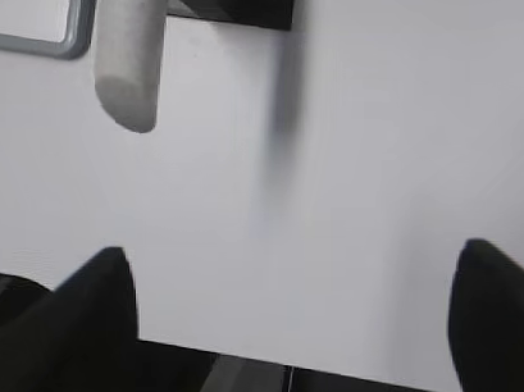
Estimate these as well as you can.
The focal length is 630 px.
<question>Does the handle at (x=133, y=7) lie left or right of the jaws?</question>
<answer>left</answer>
<question>In the wrist cam view, is the handle at (x=133, y=7) up or down from where the gripper points, and by how much (metres)? No need to be exact.</question>
<answer>up 0.03 m</answer>
<question>Would a 0.2 m advance of the TCP along its approach vector fall short of the handle at (x=133, y=7)? (yes/no)</question>
<answer>no</answer>
